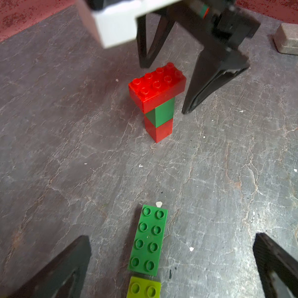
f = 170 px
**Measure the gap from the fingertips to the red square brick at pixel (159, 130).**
~17.2 cm

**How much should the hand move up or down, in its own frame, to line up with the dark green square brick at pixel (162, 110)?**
Up 3.0 cm

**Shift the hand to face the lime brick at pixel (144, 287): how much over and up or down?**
Left 2.8 cm; down 10.5 cm

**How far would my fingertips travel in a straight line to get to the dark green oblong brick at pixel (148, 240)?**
~10.6 cm

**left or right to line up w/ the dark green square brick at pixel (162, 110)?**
Left

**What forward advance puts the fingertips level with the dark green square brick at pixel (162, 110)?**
~15.4 cm

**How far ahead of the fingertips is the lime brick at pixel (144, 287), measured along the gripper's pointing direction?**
~2.8 cm

